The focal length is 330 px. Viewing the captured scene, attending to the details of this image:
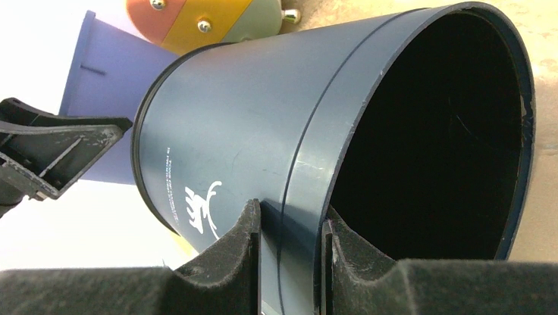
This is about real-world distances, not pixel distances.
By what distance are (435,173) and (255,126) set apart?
154 millimetres

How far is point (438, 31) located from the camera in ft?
0.590

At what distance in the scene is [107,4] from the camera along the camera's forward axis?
0.637 meters

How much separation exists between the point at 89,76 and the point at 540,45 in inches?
17.68

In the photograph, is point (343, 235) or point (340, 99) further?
point (340, 99)

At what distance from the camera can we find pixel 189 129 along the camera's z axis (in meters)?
0.194

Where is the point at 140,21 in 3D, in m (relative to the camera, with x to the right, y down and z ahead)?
(-0.220, -0.216, 0.540)

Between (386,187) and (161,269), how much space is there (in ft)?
0.784

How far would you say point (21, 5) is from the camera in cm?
59.0

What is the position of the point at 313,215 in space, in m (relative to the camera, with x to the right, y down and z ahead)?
(0.012, 0.021, 0.117)

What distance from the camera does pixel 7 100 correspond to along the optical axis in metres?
0.344

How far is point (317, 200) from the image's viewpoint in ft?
0.383

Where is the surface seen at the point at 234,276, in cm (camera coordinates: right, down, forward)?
(-0.9, 2.5, 6.7)

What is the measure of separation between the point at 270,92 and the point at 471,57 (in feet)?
0.402

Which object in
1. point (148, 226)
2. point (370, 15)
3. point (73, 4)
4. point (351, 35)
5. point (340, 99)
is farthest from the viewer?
point (148, 226)

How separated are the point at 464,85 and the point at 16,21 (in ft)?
2.357

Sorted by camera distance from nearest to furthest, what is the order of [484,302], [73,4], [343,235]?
1. [484,302]
2. [343,235]
3. [73,4]

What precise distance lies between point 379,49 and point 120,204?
33.40 inches

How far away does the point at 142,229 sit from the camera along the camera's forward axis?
2.936 ft

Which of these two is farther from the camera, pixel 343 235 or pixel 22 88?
pixel 22 88

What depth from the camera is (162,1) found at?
500 millimetres

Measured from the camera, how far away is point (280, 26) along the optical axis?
558 millimetres

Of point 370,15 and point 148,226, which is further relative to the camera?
point 148,226
